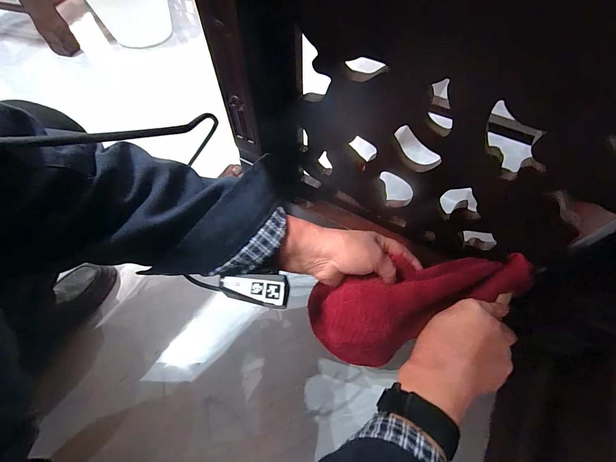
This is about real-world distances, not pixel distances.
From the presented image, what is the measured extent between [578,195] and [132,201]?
396 mm

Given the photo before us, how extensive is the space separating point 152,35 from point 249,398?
115.3cm

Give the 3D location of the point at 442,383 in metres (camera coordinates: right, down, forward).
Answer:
(0.116, 0.131, 0.254)

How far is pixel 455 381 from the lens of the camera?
0.26 metres

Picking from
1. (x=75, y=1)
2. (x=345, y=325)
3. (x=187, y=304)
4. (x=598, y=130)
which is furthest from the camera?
(x=75, y=1)

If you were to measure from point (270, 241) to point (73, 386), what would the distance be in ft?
1.61

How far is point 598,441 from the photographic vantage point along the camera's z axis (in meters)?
0.33

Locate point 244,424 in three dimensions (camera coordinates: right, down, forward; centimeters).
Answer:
(-10.6, 32.2, 48.9)

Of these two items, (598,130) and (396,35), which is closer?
(598,130)

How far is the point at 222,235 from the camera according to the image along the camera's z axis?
0.27 metres

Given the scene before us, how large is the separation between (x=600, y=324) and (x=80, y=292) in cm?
77.7

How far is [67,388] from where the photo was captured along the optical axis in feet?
1.61

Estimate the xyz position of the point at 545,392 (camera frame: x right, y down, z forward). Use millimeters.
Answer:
(319, 217, 395)

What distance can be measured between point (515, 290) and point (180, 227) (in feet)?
1.31

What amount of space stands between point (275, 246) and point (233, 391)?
1.208 ft

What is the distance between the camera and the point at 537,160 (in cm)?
26.3

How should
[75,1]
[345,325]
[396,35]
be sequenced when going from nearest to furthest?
1. [396,35]
2. [345,325]
3. [75,1]

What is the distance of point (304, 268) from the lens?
0.31 m

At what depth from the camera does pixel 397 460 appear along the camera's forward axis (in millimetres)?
205

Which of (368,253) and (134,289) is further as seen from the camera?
(134,289)

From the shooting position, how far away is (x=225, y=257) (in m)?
0.28

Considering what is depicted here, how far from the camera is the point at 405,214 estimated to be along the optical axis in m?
0.41

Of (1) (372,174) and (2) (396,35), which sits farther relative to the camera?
(1) (372,174)
